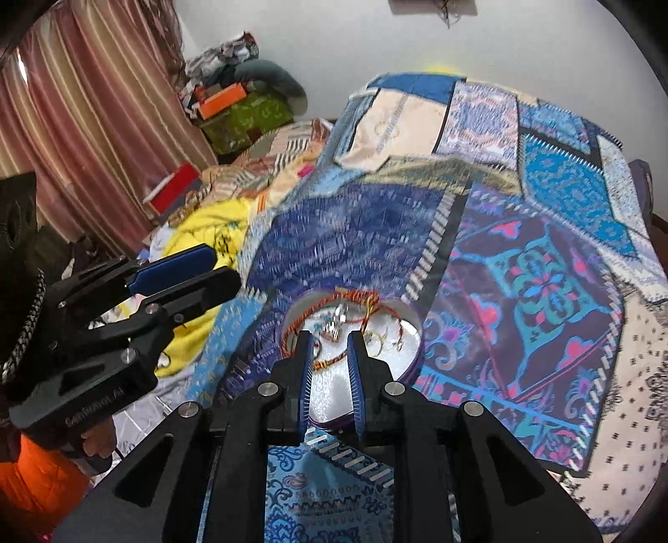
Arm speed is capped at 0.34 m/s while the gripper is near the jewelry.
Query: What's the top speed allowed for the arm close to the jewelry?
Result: 0.34 m/s
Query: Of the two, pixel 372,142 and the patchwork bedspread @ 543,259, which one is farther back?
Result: pixel 372,142
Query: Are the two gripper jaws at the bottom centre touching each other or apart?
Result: Apart
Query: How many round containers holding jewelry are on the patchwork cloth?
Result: Just one
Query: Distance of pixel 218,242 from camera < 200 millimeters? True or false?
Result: False
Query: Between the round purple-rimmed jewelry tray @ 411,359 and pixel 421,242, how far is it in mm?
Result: 115
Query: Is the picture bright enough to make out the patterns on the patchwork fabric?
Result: Yes, it's well lit
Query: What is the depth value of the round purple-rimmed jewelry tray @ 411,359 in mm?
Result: 150
